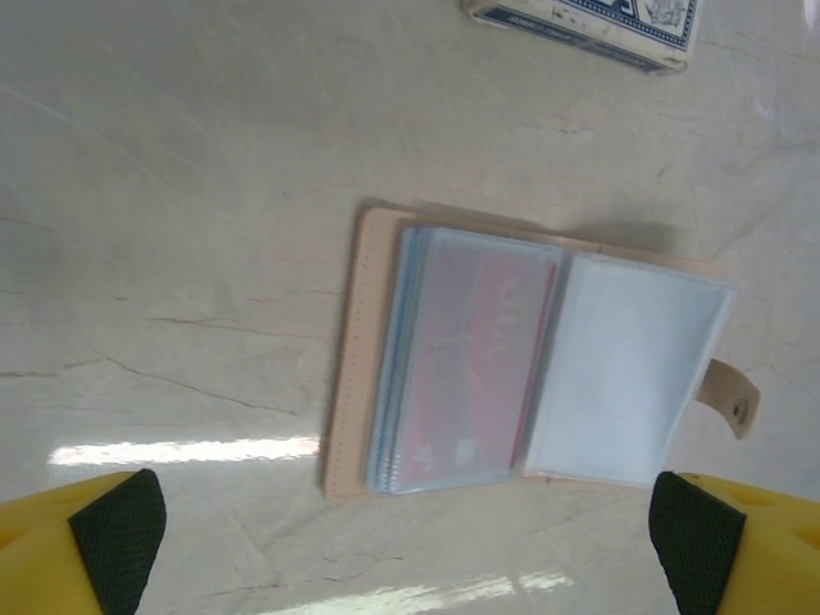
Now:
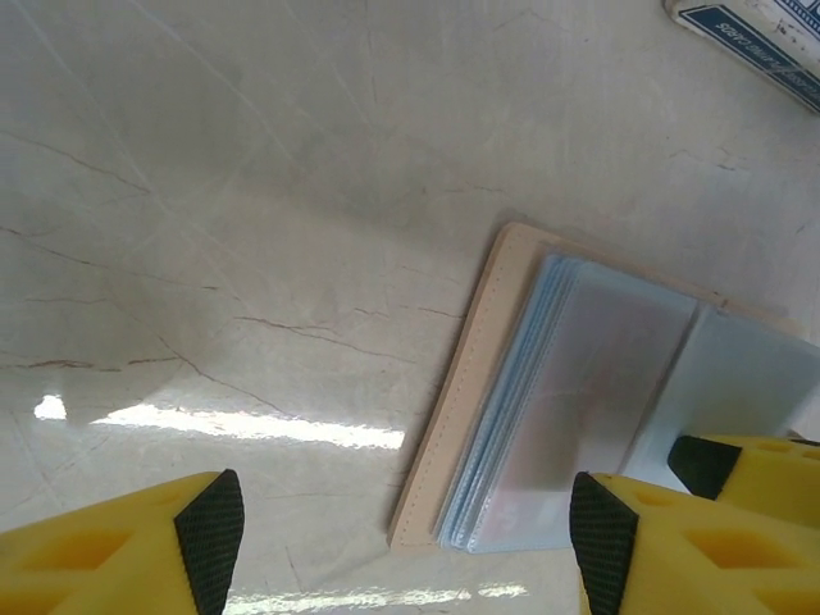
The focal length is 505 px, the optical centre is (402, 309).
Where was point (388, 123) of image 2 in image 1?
[241, 146]
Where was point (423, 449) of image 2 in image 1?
[336, 410]
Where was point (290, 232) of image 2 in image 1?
[177, 245]
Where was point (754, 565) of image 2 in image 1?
on the gripper
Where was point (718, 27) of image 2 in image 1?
[511, 20]
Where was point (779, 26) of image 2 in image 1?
[554, 12]
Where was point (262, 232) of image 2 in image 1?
[153, 248]
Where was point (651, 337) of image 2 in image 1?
[526, 286]
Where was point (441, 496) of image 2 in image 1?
[365, 450]
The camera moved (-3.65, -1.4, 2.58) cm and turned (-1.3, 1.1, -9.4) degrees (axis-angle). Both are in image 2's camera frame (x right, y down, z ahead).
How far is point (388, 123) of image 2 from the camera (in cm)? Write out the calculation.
In image 1: (241, 146)
Lens distortion: small
Corrected for the turn = (241, 146) rotated by (1.3, -1.1, 9.4) degrees = (259, 107)
Disparity in x = 259 - 388 = -129 px
Pixels from centre = 259 - 402 = -143 px
Depth = (focal length * move right - pixels from centre * move ahead) / disparity = (505 * (-3.65) - (-143) * 2.58) / (-129) = (-1843.25 - (-368.94)) / (-129) = -1474.31 / (-129) = 11.4 cm
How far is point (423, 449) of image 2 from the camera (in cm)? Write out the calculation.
In image 1: (336, 410)
Lens distortion: small
Corrected for the turn = (336, 410) rotated by (1.3, -1.1, 9.4) degrees = (312, 386)
Disparity in x = 312 - 423 = -111 px
Pixels from centre = 312 - 402 = -90 px
Depth = (focal length * move right - pixels from centre * move ahead) / disparity = (505 * (-3.65) - (-90) * 2.58) / (-111) = (-1843.25 - (-232.2)) / (-111) = -1611.05 / (-111) = 14.5 cm
